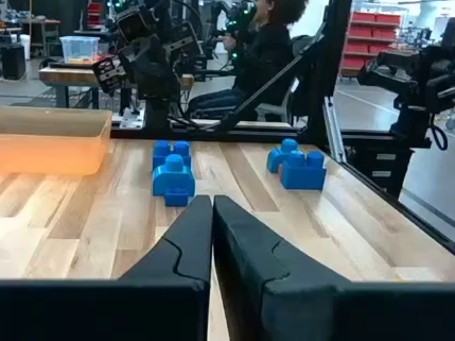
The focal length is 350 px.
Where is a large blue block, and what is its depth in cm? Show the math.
Position in the image: (172, 175)
Edge pixels: (173, 154), (173, 205)
Span in the image = 205 - 154 = 51 px
Actual span ≈ 7.5 cm
Distance = focal length · actual span / span in the image = 350 · 7.5 / 51 = 51.5 cm
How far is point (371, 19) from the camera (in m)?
4.317
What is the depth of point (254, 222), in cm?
8.4
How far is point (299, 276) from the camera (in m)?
0.059
